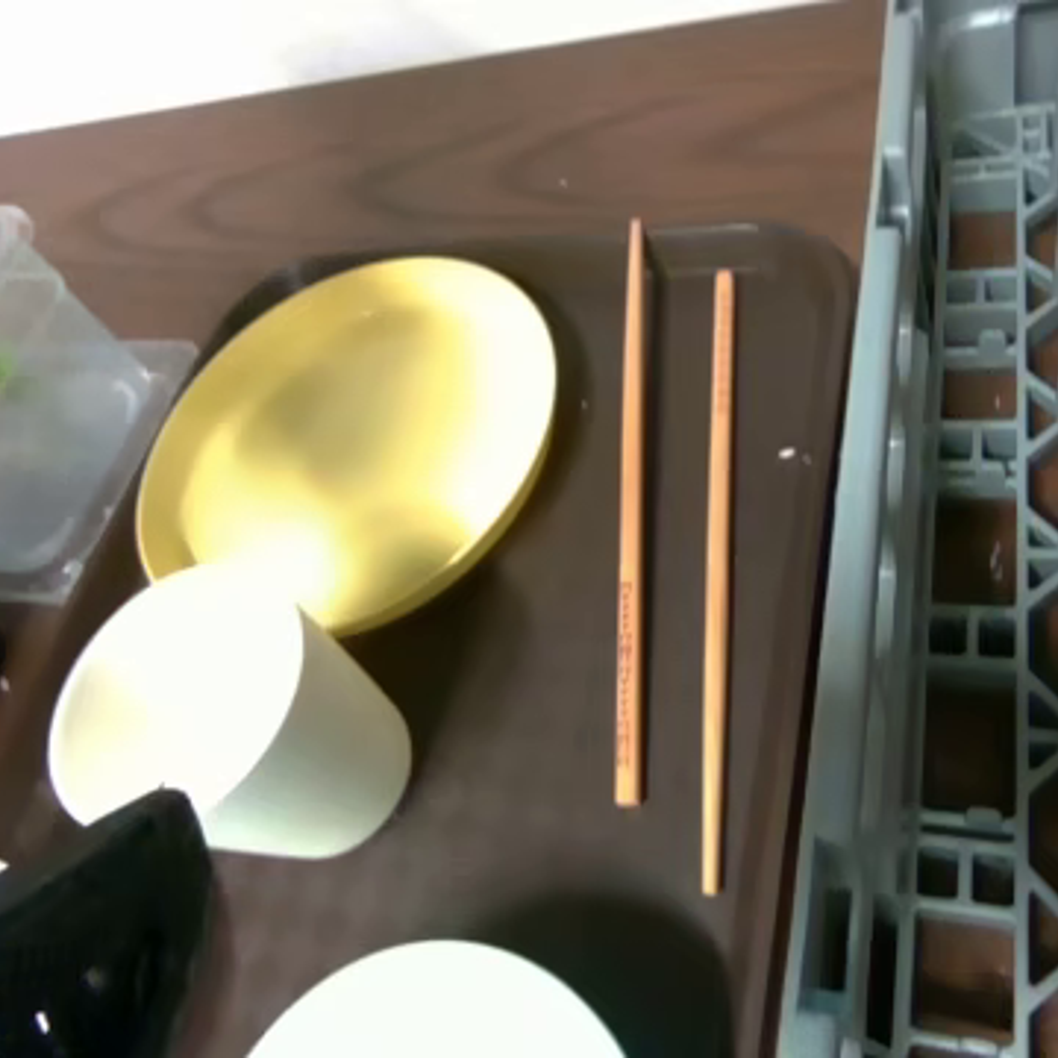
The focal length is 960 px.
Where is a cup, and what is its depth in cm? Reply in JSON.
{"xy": [224, 706], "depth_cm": 25.5}
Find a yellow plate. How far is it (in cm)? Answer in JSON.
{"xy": [354, 436], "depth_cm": 40.3}
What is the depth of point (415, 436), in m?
0.39
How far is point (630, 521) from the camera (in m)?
0.34
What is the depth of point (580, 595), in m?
0.33
